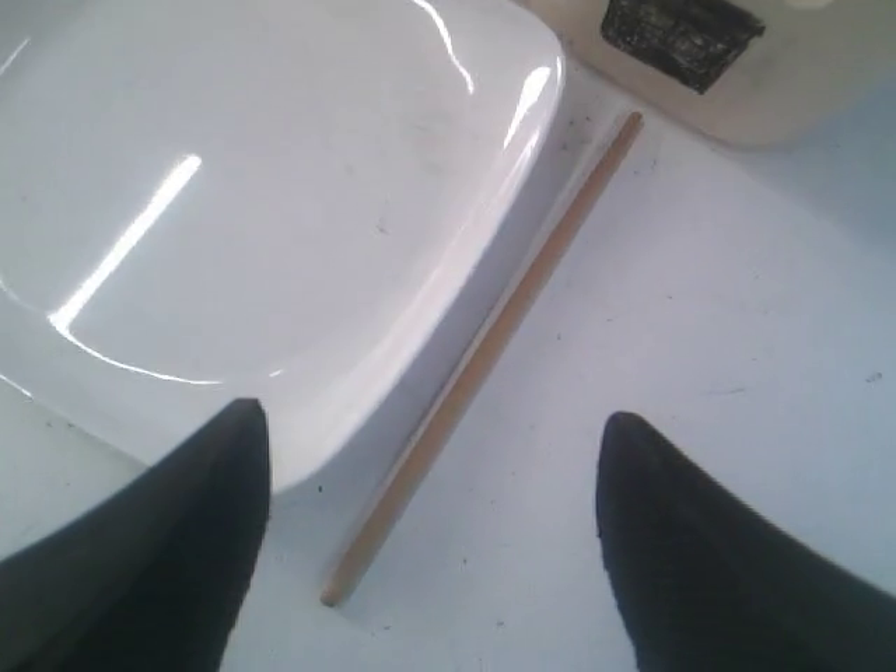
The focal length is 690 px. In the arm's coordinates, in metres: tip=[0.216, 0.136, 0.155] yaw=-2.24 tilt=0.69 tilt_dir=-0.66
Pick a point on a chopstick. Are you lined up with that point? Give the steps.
Chopstick: pixel (482, 356)
Going straight down, the gripper lands at: (437, 521)
Error right in the image: about 0.016 m
Error up in the image: about 0.061 m
Image right, in the arm's axes = (cos(yaw), sin(yaw)) = (cos(-2.24), sin(-2.24)) = (-0.620, -0.784)
Image up, in the arm's axes = (-sin(yaw), cos(yaw)) = (0.784, -0.620)
Move = error right * image right + error up * image up = 0.016 * (-0.620, -0.784) + 0.061 * (0.784, -0.620) = (0.038, -0.050) m
New position = tip + move = (0.216, 0.136) + (0.038, -0.050) = (0.254, 0.086) m
Length of the move = sqrt(0.038^2 + (-0.050)^2) = 0.063 m
Lined up (within 0.02 m)? 0.063 >= 0.02, so no
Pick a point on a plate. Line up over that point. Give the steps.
Plate: pixel (252, 210)
Going straight down, the gripper lands at: (437, 521)
Error right in the image: about -0.078 m
Error up in the image: about 0.122 m
Image right, in the arm's axes = (cos(yaw), sin(yaw)) = (cos(-2.24), sin(-2.24)) = (-0.620, -0.784)
Image up, in the arm's axes = (-sin(yaw), cos(yaw)) = (0.784, -0.620)
Move = error right * image right + error up * image up = -0.078 * (-0.620, -0.784) + 0.122 * (0.784, -0.620) = (0.144, -0.014) m
New position = tip + move = (0.216, 0.136) + (0.144, -0.014) = (0.360, 0.122) m
Length of the move = sqrt(0.144^2 + (-0.014)^2) = 0.145 m
Lined up to begin with (within 0.02 m)? 0.145 >= 0.02, so no
